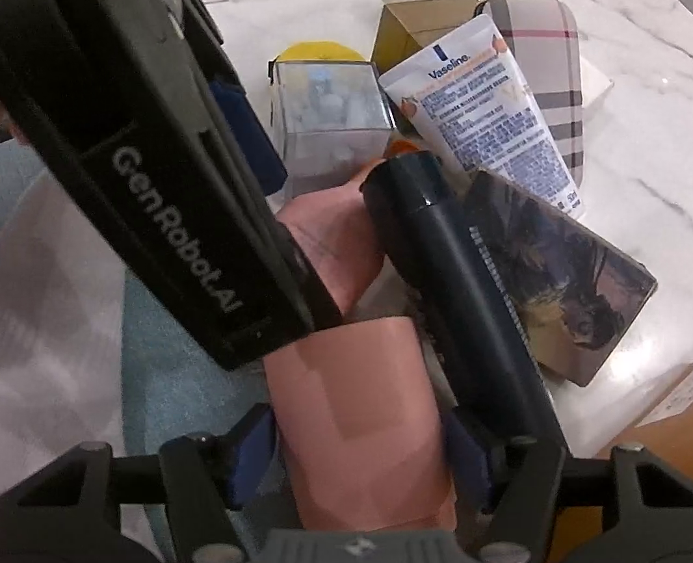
Query: Which would the camera see as farther away: pixel x=648, y=360 or pixel x=691, y=236?
Result: Pixel x=691, y=236.
Query: Does pixel x=183, y=478 fall at a range of less than 3.3 centimeters from the camera? Write 1 for yes and 0 for no.
Result: 0
Query: How far is pixel x=119, y=476 from where the picture was taken? In centimetres, please.
Result: Approx. 8.4 centimeters.
Query: Tell me the distance from the viewpoint to pixel x=549, y=272. In centimetres, please.
Result: Approx. 17.6 centimeters.
Query: Give me the range from the camera to pixel x=259, y=142. In centimetres, please.
Result: Approx. 16.8 centimeters.
Query: Pixel x=412, y=419 is how far from the camera? In centimetres, please.
Result: Approx. 12.5 centimeters.
Query: Not the pixel distance, the real one: how far is pixel x=183, y=478 from pixel x=412, y=419? In centimetres, please.
Result: Approx. 6.6 centimeters.
